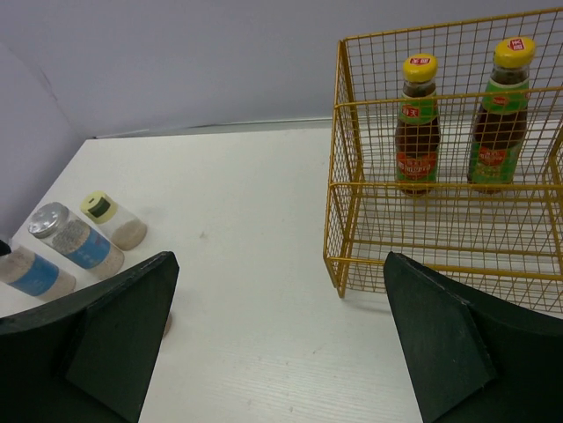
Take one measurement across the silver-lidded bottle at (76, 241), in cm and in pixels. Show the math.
Real size ≈ 5.6 cm
Edge pixels: (66, 257), (87, 225)
Apparent size = sqrt((87 - 66)^2 + (257 - 225)^2) = 38 px
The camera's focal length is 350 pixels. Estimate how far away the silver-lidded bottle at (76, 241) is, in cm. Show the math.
Distance = focal length * real size / apparent size = 350 * 5.6 / 38 = 51.6 cm
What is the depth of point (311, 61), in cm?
60.5
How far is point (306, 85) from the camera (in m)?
0.652
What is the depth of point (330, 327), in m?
0.438
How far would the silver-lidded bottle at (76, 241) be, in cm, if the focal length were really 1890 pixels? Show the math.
Distance = focal length * real size / apparent size = 1890 * 5.6 / 38 = 278.5 cm
